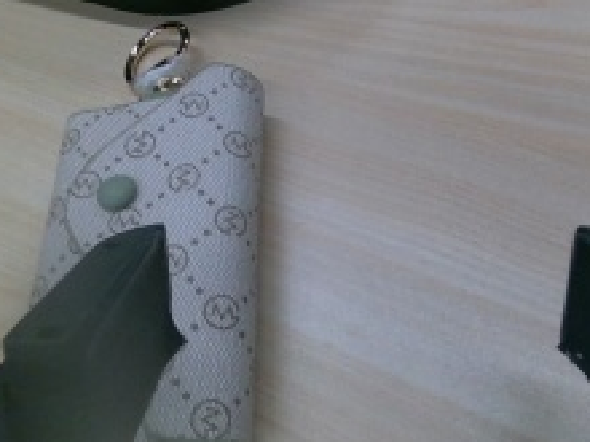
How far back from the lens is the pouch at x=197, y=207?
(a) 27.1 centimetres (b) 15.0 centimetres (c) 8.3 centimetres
b
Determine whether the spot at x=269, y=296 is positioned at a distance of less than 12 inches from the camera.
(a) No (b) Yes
b
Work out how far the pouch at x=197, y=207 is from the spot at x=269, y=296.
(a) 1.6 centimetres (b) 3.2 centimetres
b
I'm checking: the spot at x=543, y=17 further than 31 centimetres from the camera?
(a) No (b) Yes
a
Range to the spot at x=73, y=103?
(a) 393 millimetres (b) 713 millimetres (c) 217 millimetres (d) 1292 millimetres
c
